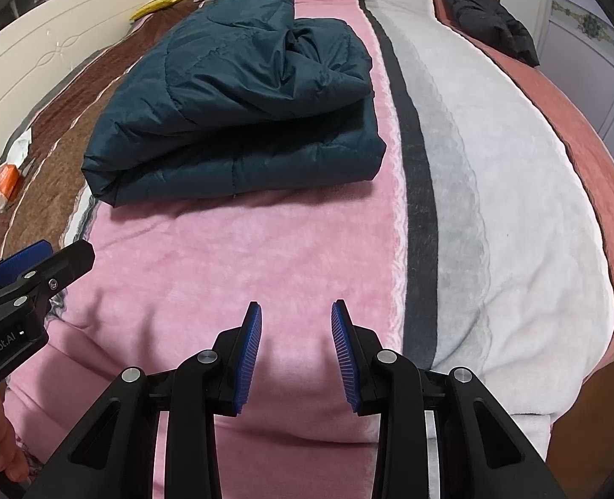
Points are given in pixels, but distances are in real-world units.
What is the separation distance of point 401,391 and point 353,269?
5.45 inches

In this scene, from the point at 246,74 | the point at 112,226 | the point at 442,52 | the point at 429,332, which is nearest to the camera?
the point at 246,74

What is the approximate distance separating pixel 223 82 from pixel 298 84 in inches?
1.90

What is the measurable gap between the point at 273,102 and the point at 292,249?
0.367ft

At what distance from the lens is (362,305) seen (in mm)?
187

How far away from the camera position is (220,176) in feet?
0.622

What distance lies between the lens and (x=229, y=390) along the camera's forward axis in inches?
2.62

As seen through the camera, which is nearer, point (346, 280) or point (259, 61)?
point (259, 61)

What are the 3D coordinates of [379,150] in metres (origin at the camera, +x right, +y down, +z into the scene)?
(0.055, -0.074, 0.180)

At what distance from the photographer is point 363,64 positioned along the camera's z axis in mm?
184

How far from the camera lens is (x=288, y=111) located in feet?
0.491

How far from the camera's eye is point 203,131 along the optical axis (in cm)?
16.8

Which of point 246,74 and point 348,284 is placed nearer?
point 246,74

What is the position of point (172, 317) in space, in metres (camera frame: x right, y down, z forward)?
(-0.109, 0.055, 0.186)

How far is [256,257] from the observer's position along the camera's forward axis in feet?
0.669

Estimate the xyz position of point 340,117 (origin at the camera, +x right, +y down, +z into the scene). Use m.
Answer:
(0.026, -0.097, 0.174)

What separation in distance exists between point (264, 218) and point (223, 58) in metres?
0.134

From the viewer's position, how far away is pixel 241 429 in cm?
15.5

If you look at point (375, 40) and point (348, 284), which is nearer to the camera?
point (348, 284)

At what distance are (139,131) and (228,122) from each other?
0.235 ft

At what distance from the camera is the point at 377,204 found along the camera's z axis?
21.8 cm

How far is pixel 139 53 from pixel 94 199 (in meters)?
0.742

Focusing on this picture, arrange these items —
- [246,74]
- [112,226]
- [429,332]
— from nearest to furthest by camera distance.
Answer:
1. [246,74]
2. [429,332]
3. [112,226]
